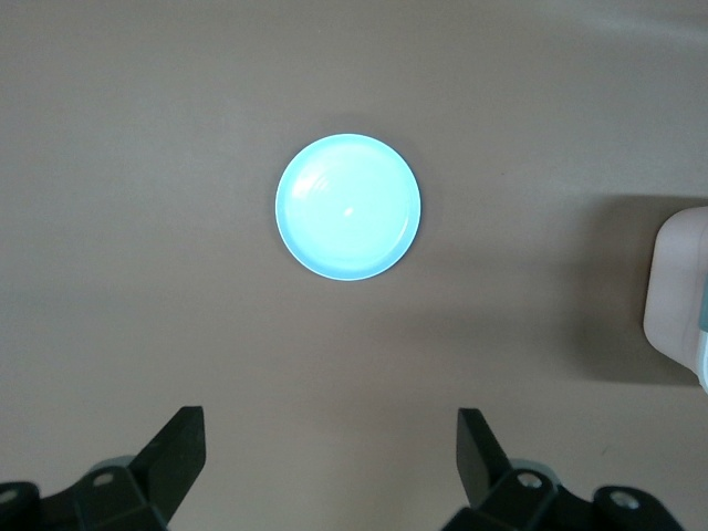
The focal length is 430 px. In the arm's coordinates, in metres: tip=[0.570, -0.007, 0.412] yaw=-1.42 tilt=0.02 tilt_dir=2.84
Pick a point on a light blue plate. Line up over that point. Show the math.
Light blue plate: at (347, 198)
Going straight down, the gripper lands at: (352, 284)
Offset right in the picture ≈ -0.004 m
Offset up in the picture ≈ 0.114 m
Picture right, in the arm's axes = (cos(yaw), sin(yaw)) = (cos(-1.42), sin(-1.42)) = (0.150, -0.989)
Picture up, in the arm's axes = (-sin(yaw), cos(yaw)) = (0.989, 0.150)
Move = offset right * picture right + offset up * picture up = -0.004 * (0.150, -0.989) + 0.114 * (0.989, 0.150) = (0.112, 0.021) m
Target = tip + move = (0.570, -0.007) + (0.112, 0.021) = (0.682, 0.014) m
Length of the move = sqrt(0.112^2 + 0.021^2) = 0.114 m
Lined up before moving (within 0.02 m)? 0.114 >= 0.02, so no
